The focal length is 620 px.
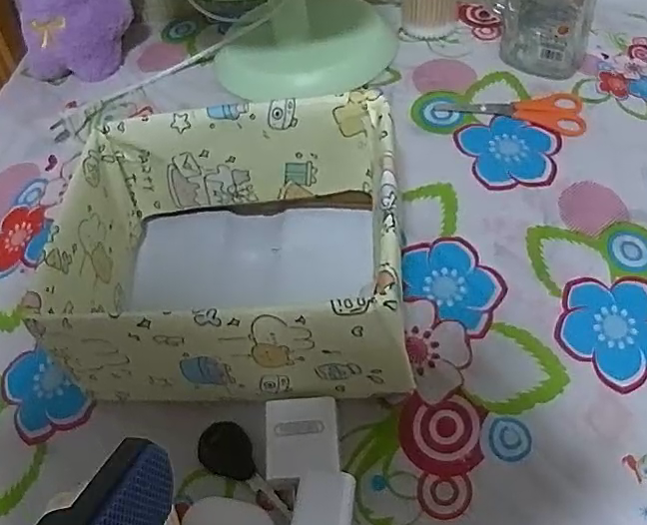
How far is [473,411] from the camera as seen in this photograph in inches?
13.32

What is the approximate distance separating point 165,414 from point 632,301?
308 mm

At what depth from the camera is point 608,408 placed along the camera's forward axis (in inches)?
12.82

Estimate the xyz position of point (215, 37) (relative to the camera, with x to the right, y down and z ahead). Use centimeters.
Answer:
(-12.0, -23.6, 61.5)

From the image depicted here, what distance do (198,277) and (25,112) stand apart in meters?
0.34

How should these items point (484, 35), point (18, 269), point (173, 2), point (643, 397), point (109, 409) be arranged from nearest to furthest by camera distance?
point (643, 397) < point (109, 409) < point (18, 269) < point (484, 35) < point (173, 2)

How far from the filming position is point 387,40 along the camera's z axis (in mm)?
551

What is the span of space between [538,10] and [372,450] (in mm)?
373

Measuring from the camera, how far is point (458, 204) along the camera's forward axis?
1.425ft

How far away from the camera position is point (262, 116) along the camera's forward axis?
37.4 cm

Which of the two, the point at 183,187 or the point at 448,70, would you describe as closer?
the point at 183,187

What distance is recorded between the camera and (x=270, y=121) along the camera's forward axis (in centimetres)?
37.7

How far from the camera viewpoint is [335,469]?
0.31 meters

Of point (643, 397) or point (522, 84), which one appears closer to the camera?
point (643, 397)

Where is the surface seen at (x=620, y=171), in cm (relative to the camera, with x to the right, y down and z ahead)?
(23.0, -7.3, 43.6)

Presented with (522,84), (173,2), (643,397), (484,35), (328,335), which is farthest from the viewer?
(173,2)

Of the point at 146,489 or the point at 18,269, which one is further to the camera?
the point at 18,269

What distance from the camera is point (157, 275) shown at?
0.42 metres

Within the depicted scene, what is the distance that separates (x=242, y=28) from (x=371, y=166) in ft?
0.92

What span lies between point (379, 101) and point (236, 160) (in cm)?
10.3

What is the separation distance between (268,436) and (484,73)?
0.38 m

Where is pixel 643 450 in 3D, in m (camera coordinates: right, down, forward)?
(0.181, 0.109, 0.306)

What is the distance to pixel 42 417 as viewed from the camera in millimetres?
369
